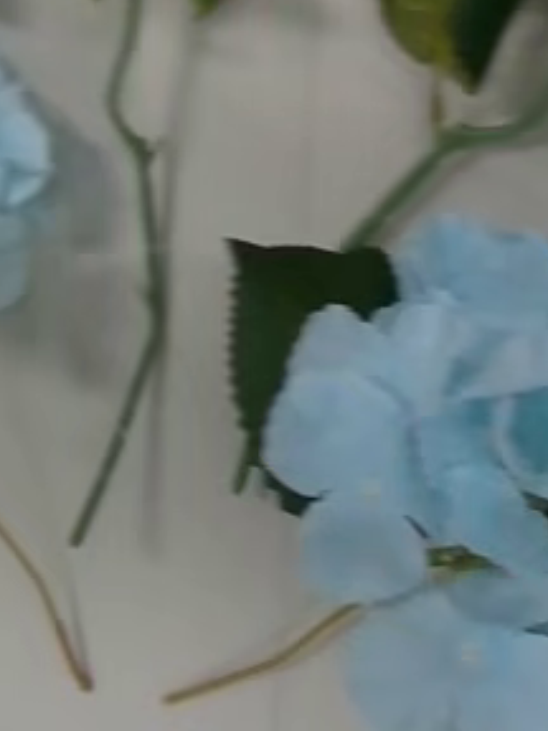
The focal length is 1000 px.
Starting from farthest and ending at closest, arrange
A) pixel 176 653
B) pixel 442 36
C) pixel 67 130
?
pixel 176 653 → pixel 67 130 → pixel 442 36

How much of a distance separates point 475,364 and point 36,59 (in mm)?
247

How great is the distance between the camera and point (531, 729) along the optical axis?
251mm

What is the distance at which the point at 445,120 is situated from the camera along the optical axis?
32.0 cm

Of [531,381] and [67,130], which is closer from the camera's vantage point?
[531,381]

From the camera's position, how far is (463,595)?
268 millimetres

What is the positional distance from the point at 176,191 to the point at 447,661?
0.21 m

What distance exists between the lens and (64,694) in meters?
0.50

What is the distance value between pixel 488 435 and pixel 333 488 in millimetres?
45

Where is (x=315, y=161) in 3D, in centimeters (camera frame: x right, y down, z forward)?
(1.5, -7.3, 34.9)

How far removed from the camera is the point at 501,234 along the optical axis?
30.2 cm

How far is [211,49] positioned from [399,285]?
127 mm

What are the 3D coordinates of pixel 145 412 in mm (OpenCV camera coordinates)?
(-53, 19, 425)

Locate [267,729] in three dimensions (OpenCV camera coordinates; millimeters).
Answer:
(-2, 151, 436)

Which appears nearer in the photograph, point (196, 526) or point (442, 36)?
point (442, 36)

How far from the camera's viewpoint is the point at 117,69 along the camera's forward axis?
0.37 m

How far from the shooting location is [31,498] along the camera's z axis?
0.48 meters

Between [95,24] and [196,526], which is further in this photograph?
[196,526]

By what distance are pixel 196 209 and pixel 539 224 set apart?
13.5 cm

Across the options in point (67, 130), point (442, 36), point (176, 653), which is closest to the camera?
point (442, 36)

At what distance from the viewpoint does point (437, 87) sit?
0.31 meters

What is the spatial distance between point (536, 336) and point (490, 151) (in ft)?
0.28

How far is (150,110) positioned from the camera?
382 millimetres
